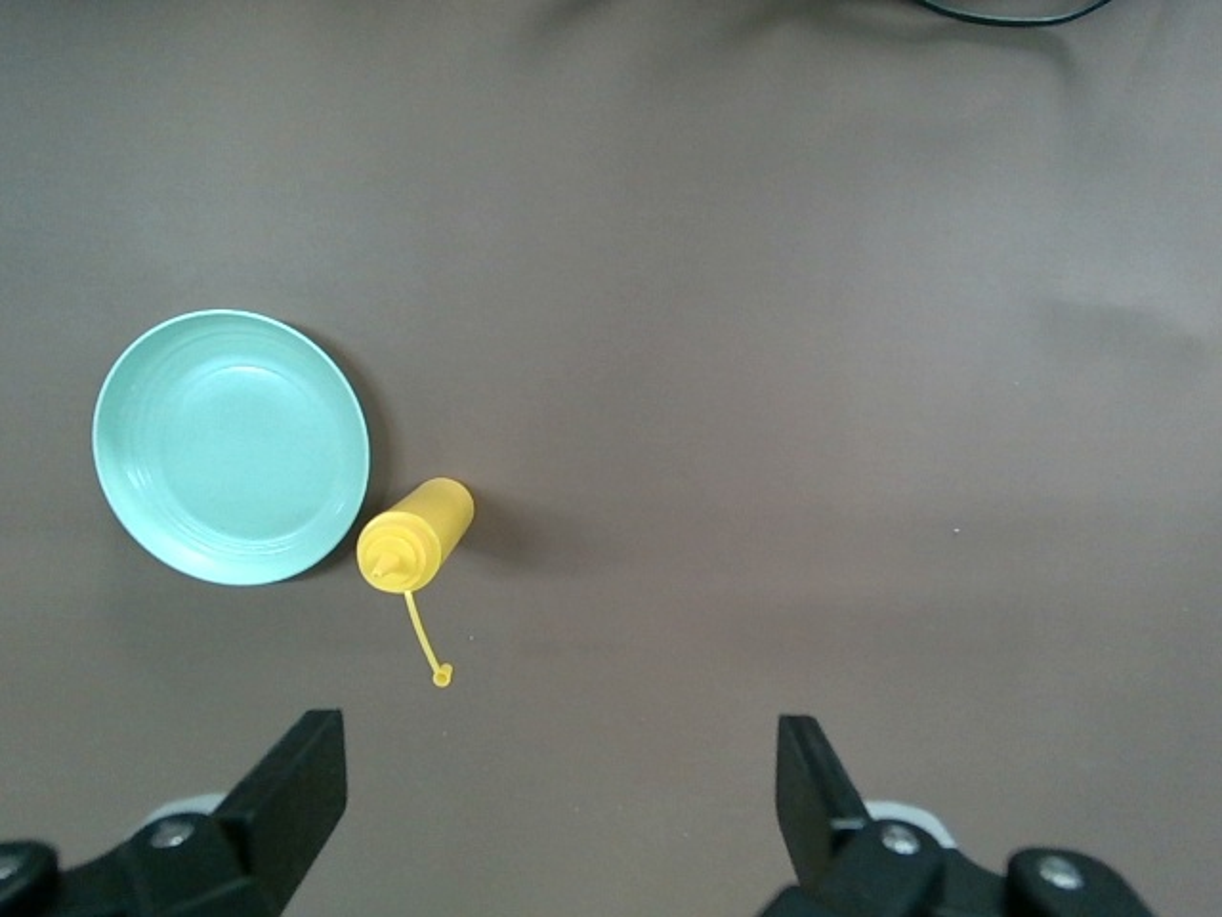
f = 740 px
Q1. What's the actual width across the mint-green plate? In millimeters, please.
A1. Around 201 mm.

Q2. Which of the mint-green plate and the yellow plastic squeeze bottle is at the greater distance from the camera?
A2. The mint-green plate.

